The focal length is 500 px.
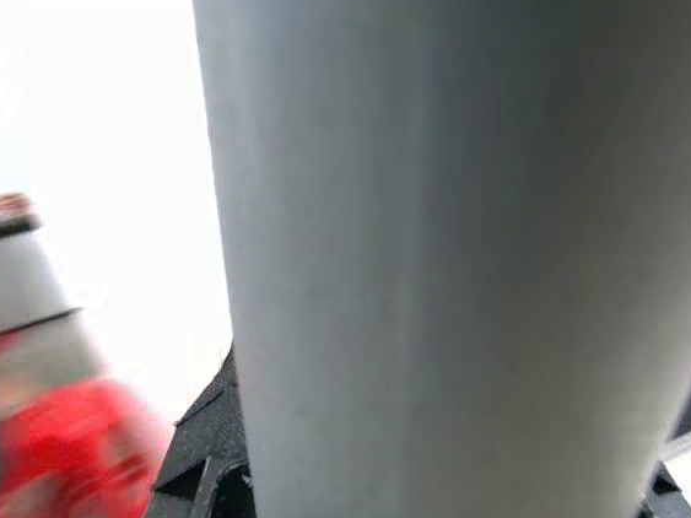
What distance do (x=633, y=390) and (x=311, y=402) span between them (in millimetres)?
35

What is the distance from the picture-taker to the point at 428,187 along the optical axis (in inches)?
1.81

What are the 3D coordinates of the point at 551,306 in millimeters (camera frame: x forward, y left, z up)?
(47, -20, -5)

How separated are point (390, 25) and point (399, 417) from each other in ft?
0.125

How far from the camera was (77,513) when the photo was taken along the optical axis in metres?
0.848

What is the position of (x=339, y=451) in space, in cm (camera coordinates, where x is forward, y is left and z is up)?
(5.6, 0.1, -2.2)

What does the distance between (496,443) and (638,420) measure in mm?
17

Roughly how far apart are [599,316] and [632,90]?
0.069ft

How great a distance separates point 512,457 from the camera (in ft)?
0.176

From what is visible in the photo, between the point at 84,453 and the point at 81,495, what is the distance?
71 millimetres

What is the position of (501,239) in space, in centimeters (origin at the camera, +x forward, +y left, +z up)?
(4.6, -1.4, 0.2)

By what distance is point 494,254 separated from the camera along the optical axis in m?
0.046

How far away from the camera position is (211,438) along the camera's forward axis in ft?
0.225

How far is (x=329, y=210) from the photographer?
49 millimetres

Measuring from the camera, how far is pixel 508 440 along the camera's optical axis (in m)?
0.053

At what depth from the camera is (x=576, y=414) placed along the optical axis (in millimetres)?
52

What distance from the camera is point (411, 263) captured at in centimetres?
4.8
